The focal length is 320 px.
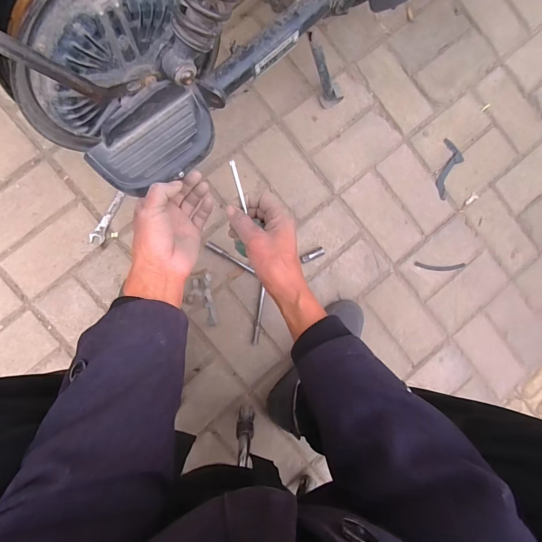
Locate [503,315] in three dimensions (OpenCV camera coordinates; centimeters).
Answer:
(52.1, 10.1, 71.9)

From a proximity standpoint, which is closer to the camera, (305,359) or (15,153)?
(305,359)

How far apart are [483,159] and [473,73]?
19.4cm

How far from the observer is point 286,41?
40.0 centimetres

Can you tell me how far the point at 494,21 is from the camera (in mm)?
722

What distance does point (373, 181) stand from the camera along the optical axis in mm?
687

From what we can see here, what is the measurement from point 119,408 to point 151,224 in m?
0.181

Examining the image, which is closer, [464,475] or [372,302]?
[464,475]

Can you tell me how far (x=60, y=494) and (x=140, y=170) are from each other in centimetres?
30.4

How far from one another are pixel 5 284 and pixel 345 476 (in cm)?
66.9

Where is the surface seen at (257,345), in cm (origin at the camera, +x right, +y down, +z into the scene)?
(-2.7, 15.1, 64.9)

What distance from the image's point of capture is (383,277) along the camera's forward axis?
2.251 feet

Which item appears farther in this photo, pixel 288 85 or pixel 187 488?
pixel 288 85

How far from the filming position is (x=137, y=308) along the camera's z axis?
1.020 feet

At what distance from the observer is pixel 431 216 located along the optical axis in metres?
0.700

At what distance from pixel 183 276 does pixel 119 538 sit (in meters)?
0.227

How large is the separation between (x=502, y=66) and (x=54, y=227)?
1022 millimetres

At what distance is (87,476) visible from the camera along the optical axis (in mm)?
216

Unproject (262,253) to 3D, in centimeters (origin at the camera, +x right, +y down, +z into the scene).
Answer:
(-0.9, -1.9, 35.9)

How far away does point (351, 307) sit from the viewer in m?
0.627

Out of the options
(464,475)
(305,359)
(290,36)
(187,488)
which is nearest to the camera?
(464,475)

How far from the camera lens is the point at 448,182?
71.1 centimetres

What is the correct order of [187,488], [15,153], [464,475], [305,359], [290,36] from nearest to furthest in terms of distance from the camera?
[464,475] → [305,359] → [290,36] → [187,488] → [15,153]
